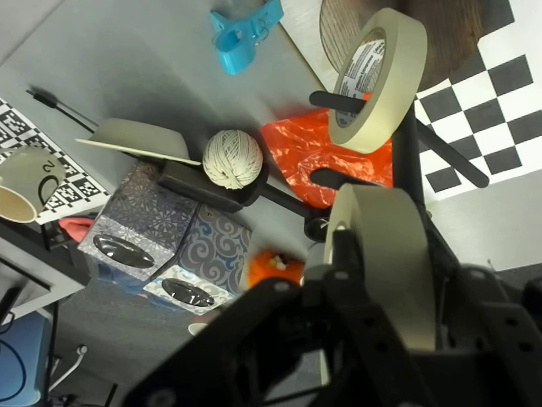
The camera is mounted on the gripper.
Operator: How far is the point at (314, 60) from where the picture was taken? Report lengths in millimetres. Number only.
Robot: 500
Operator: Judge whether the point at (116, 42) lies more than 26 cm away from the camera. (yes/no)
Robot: yes
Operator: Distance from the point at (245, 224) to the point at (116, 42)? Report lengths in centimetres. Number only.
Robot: 35.1
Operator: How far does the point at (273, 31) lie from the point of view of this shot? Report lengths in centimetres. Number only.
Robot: 47.9
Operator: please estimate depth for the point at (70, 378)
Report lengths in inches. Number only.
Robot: 159.0
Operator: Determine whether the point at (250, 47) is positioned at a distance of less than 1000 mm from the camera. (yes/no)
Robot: yes
